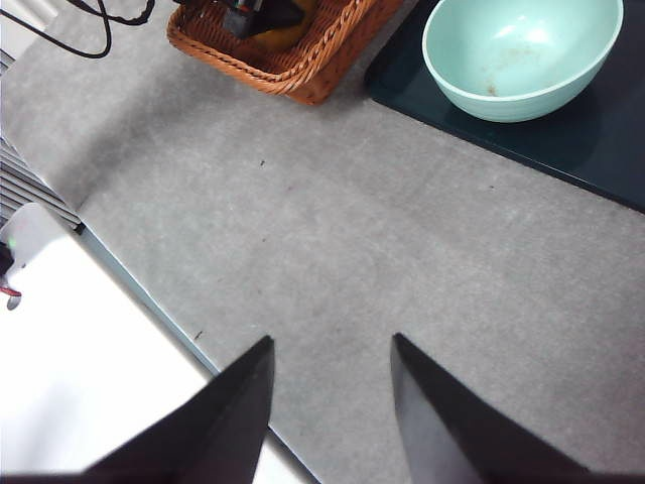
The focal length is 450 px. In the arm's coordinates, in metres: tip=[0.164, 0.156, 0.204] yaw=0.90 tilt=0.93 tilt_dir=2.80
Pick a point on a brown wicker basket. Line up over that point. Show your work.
Brown wicker basket: pixel (303, 73)
Spot straight below the gripper: (450, 423)
Offset right in the picture ≈ -0.068 m
Offset up in the picture ≈ 0.238 m
Picture right, in the arm's axes = (cos(yaw), sin(yaw)) = (cos(0.90), sin(0.90)) = (0.622, 0.783)
Picture up, in the arm's axes = (-sin(yaw), cos(yaw)) = (-0.783, 0.622)
Move = offset right × picture right + offset up × picture up = -0.068 × (0.622, 0.783) + 0.238 × (-0.783, 0.622) = (-0.229, 0.095) m
Target = tip + move = (0.164, 0.156) + (-0.229, 0.095) = (-0.065, 0.251) m
Length of the move = √((-0.229)² + 0.095²) = 0.248 m
Lined up before moving (within 0.02 m)? 0.248 ≥ 0.02, so no
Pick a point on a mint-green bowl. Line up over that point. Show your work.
Mint-green bowl: pixel (509, 59)
Spot straight below the gripper: (450, 423)
Offset right in the picture ≈ 0.076 m
Offset up in the picture ≈ 0.253 m
Picture right, in the arm's axes = (cos(yaw), sin(yaw)) = (cos(0.90), sin(0.90)) = (0.622, 0.783)
Picture up, in the arm's axes = (-sin(yaw), cos(yaw)) = (-0.783, 0.622)
Move = offset right × picture right + offset up × picture up = 0.076 × (0.622, 0.783) + 0.253 × (-0.783, 0.622) = (-0.151, 0.217) m
Target = tip + move = (0.164, 0.156) + (-0.151, 0.217) = (0.013, 0.373) m
Length of the move = √((-0.151)² + 0.217²) = 0.264 m
Lined up before moving (within 0.02 m)? 0.264 ≥ 0.02, so no
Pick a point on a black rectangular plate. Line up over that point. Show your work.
Black rectangular plate: pixel (588, 143)
Spot straight below the gripper: (450, 423)
Offset right in the picture ≈ 0.111 m
Offset up in the picture ≈ 0.169 m
Picture right, in the arm's axes = (cos(yaw), sin(yaw)) = (cos(0.90), sin(0.90)) = (0.622, 0.783)
Picture up, in the arm's axes = (-sin(yaw), cos(yaw)) = (-0.783, 0.622)
Move = offset right × picture right + offset up × picture up = 0.111 × (0.622, 0.783) + 0.169 × (-0.783, 0.622) = (-0.063, 0.192) m
Target = tip + move = (0.164, 0.156) + (-0.063, 0.192) = (0.101, 0.348) m
Length of the move = √((-0.063)² + 0.192²) = 0.202 m
Lined up before moving (within 0.02 m)? 0.202 ≥ 0.02, so no
